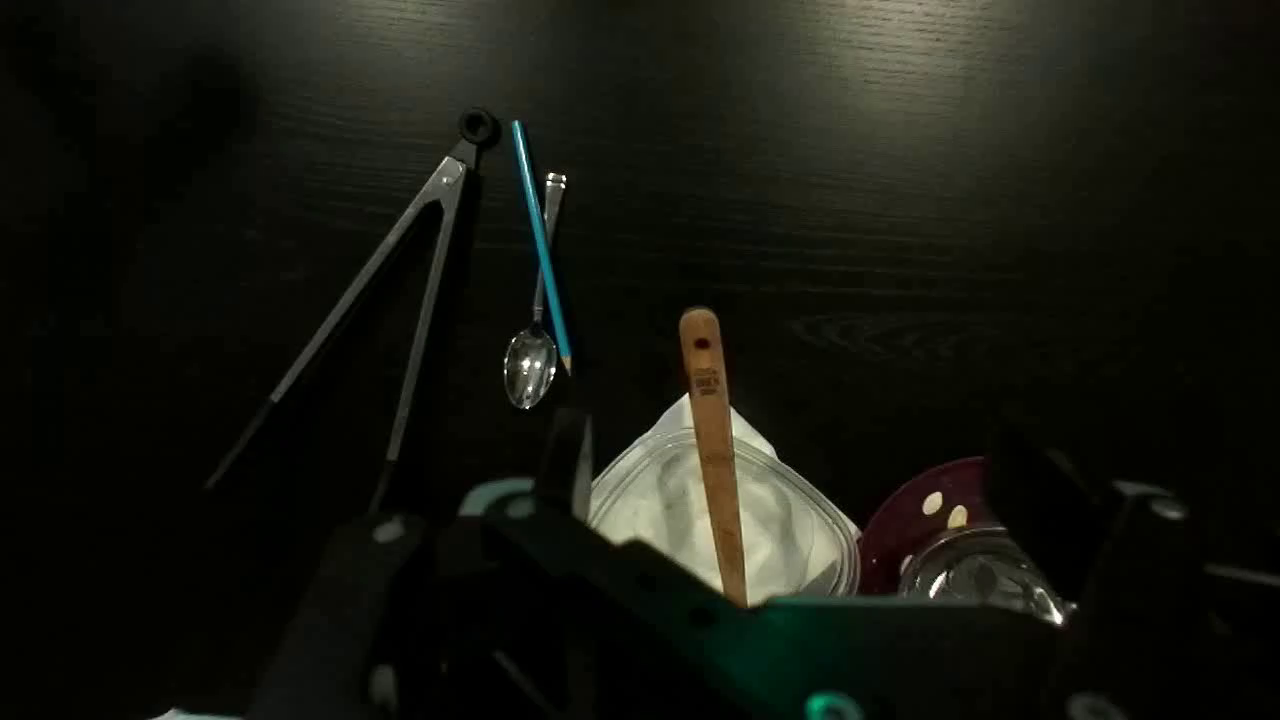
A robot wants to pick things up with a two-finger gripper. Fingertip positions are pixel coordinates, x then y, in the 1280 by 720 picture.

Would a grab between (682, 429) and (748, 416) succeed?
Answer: Yes

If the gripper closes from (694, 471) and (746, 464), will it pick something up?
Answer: Yes

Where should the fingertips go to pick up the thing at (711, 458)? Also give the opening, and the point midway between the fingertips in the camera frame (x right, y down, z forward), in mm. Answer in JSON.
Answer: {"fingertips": [[682, 443], [749, 436]], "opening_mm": 41, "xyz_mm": [44, 47, 452]}

